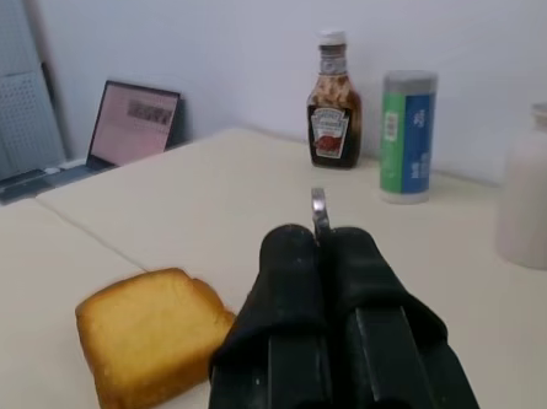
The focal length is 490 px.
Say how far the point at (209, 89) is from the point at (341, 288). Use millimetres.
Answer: about 890 millimetres
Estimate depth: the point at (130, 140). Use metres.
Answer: about 1.088 metres
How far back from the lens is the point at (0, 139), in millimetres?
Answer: about 1352 millimetres
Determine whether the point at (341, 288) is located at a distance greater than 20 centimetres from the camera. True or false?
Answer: false
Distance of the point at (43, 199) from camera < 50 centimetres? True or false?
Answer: false
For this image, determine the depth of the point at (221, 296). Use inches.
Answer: about 16.6 inches
